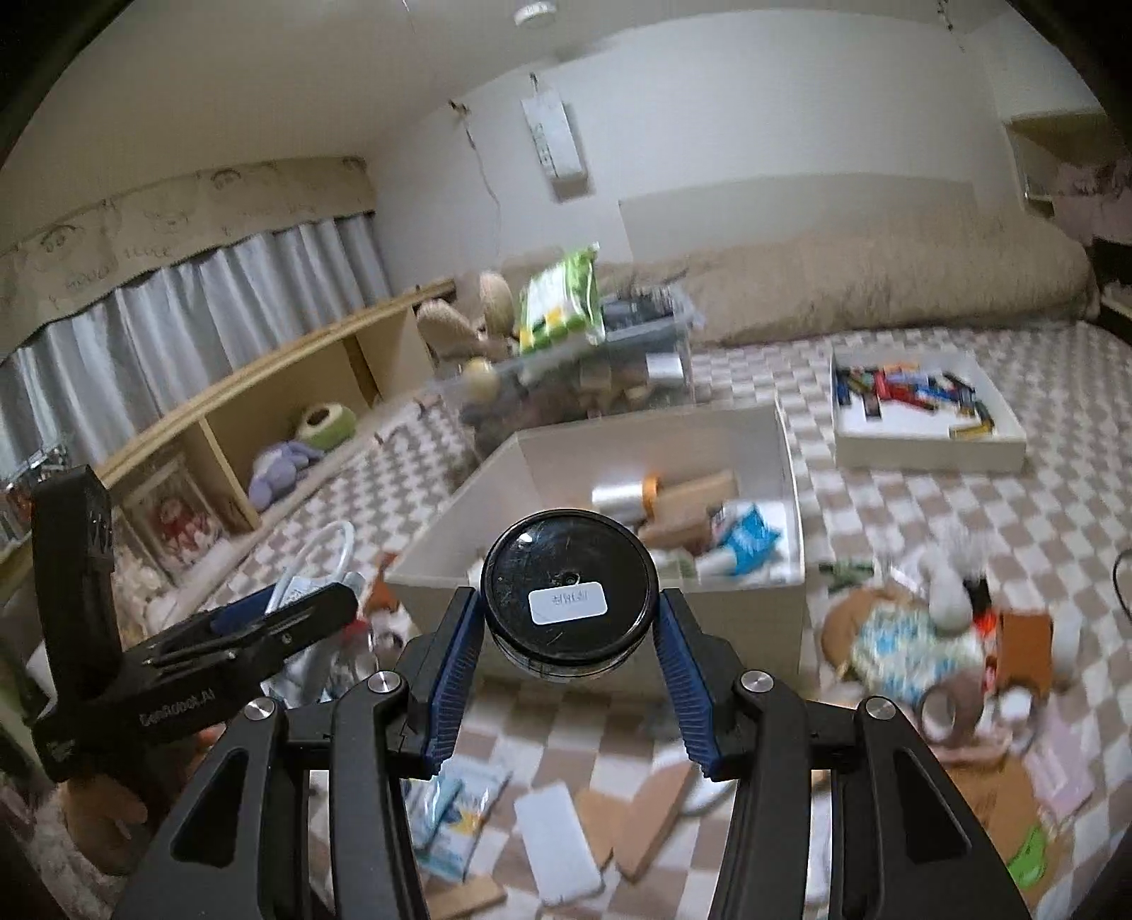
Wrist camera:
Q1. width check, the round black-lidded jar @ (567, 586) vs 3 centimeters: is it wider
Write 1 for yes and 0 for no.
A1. 1

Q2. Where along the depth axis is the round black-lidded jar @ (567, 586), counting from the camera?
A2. 114 millimeters

